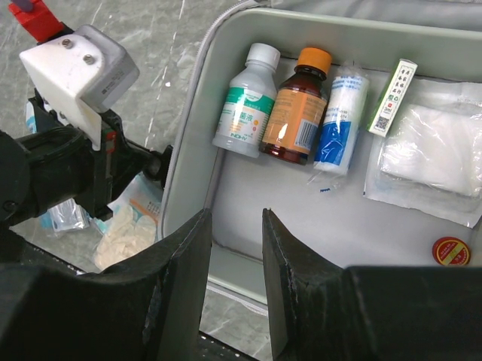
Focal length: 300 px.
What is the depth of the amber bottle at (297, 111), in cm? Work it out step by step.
True size ≈ 9.9 cm
Edges: (282, 158), (319, 49)
Apparent size = √((319 - 282)² + (158 - 49)²) = 115 px
Depth = focal length × true size / apparent size = 300 × 9.9 / 115 = 25.8 cm
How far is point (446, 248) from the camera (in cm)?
23.9
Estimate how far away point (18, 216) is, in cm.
20.1
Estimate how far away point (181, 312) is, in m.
0.087
